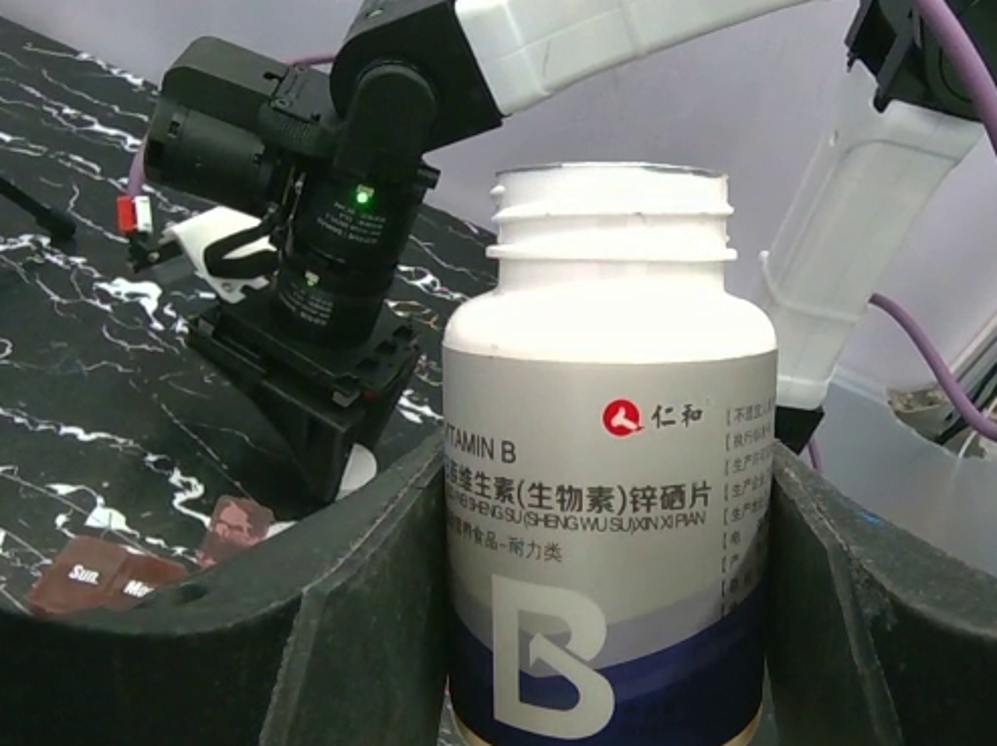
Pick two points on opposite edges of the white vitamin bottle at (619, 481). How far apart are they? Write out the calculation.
Actual size ≈ 4.5 cm
Edges: (447, 481), (769, 481)
Size in the image = 769 - 447 = 322 px
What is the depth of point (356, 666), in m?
0.09
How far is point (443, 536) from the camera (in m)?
0.12
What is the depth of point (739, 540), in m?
0.11
